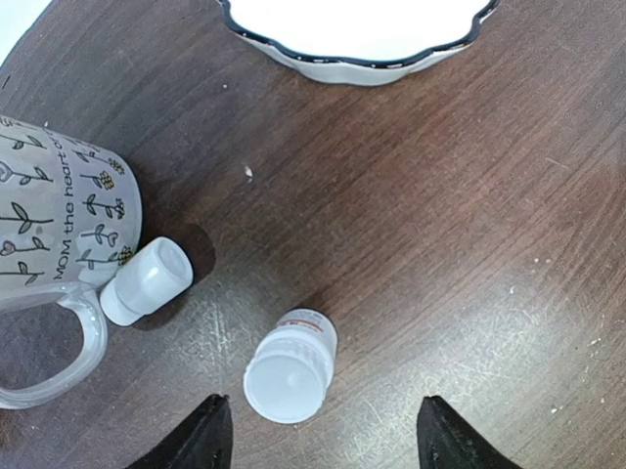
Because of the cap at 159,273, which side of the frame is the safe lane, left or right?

Right.

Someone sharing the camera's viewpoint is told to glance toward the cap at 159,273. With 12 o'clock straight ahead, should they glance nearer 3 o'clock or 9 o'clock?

9 o'clock.

